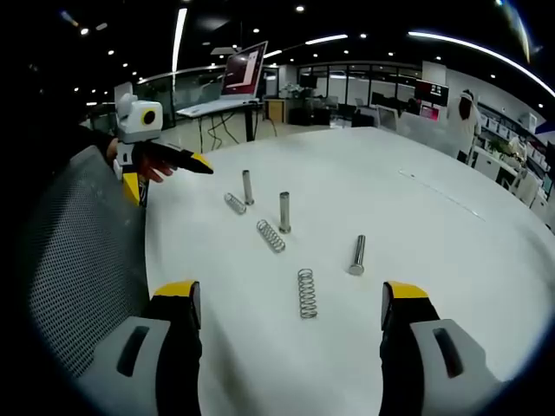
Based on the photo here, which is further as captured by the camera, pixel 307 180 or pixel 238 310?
pixel 307 180

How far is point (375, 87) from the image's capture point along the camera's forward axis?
3.680 m

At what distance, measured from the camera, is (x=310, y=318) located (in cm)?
14.6

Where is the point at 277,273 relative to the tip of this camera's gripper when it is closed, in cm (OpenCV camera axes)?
(-1.0, 1.2, 6.7)

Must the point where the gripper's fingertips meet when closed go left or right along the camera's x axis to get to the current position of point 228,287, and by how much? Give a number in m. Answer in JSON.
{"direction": "left", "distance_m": 0.063}

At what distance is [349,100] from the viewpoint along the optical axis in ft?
14.194

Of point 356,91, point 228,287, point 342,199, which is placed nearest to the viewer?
point 228,287

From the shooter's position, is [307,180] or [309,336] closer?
[309,336]

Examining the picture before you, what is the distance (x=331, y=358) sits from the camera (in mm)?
111

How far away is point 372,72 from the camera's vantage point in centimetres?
354.9

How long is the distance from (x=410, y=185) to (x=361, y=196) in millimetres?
169

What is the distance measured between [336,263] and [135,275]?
10.90 inches

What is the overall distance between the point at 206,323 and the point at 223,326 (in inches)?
0.67

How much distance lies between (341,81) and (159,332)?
19.057ft

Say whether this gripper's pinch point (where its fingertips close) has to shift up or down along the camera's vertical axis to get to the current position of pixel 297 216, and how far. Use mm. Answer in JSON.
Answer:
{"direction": "up", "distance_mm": 47}

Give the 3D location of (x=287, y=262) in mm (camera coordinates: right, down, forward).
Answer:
(4, 64, 205)

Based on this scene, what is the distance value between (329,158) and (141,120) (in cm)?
45.9

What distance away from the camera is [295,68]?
4.628 m

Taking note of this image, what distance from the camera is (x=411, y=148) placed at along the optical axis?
67.9 cm

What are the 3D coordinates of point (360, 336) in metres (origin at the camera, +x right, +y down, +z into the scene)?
(0.069, 0.117, 0.124)

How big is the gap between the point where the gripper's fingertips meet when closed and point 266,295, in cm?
5.5

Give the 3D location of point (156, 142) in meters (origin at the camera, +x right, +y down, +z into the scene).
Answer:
(-0.215, -0.108, 0.243)

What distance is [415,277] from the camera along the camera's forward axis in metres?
0.168

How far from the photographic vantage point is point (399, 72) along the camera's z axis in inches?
119.34

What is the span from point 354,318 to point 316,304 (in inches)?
1.57

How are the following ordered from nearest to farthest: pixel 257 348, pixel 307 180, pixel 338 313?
pixel 257 348
pixel 338 313
pixel 307 180

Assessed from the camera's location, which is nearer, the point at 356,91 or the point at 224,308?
the point at 224,308
